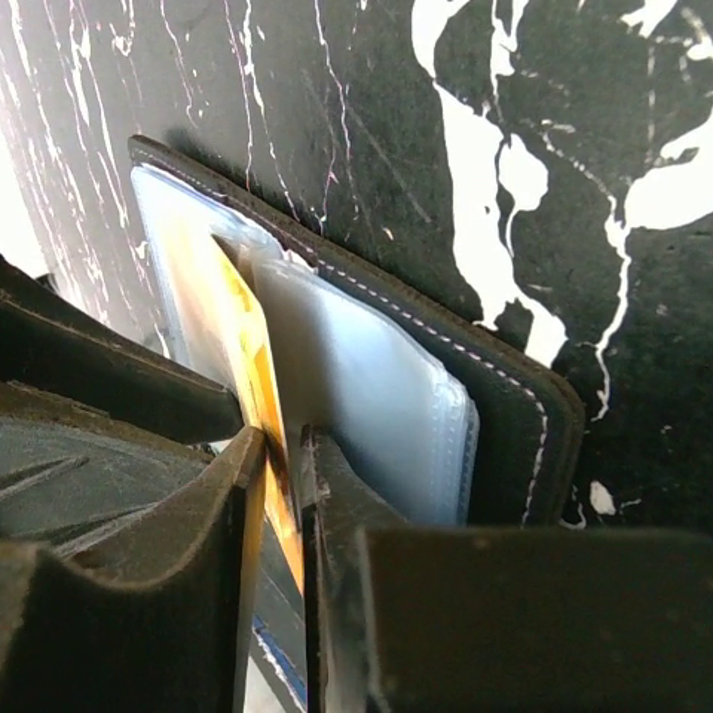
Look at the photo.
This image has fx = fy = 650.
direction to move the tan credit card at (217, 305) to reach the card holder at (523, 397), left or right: right
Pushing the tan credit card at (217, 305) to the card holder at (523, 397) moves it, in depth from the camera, closer
